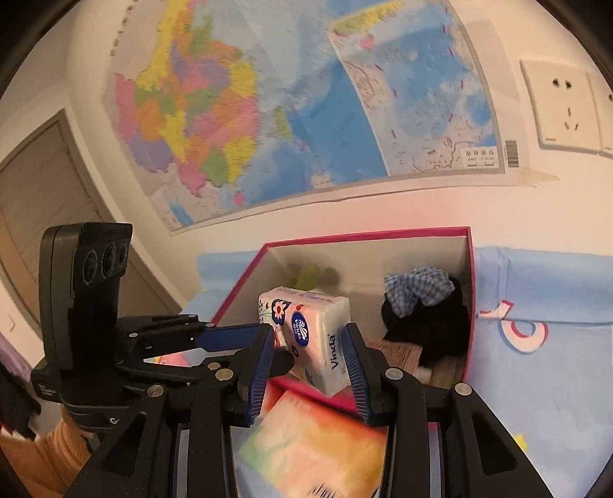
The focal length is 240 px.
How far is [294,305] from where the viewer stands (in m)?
0.123

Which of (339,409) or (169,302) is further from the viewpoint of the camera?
(169,302)

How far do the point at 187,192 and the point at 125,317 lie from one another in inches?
16.59

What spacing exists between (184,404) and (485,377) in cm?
24.8

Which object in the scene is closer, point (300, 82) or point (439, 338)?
point (439, 338)

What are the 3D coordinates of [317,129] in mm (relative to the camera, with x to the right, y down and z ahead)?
(11, -162, 240)

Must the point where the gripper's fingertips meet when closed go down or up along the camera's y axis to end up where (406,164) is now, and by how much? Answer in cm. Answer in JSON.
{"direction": "up", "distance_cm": 14.8}

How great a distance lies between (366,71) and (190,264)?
86.6 centimetres

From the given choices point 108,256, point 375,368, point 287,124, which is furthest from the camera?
point 287,124

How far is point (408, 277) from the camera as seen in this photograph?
0.200 m

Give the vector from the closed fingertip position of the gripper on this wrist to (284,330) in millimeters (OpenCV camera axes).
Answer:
(-15, -1, 5)

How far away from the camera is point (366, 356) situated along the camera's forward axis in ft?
0.290

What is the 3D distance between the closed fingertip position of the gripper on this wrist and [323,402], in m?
0.096

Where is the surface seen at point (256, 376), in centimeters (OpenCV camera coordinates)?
(-1.9, 3.9, 7.9)

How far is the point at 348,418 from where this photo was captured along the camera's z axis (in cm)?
16.4

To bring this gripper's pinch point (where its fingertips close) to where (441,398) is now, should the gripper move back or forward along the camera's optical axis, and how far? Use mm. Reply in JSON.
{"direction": "back", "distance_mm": 64}

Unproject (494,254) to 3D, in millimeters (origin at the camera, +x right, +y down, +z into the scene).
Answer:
(207, -16, 202)

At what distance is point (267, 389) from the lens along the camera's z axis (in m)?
0.207

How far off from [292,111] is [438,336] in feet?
0.943

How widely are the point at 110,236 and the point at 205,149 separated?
0.320 m

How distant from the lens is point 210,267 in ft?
1.966

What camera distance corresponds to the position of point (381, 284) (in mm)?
300

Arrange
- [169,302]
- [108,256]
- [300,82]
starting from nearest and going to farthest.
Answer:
1. [108,256]
2. [300,82]
3. [169,302]

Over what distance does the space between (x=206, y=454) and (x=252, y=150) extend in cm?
35.1

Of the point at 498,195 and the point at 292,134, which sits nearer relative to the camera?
the point at 498,195

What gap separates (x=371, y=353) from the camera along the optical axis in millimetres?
92

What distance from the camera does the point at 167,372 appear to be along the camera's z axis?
9.5 cm
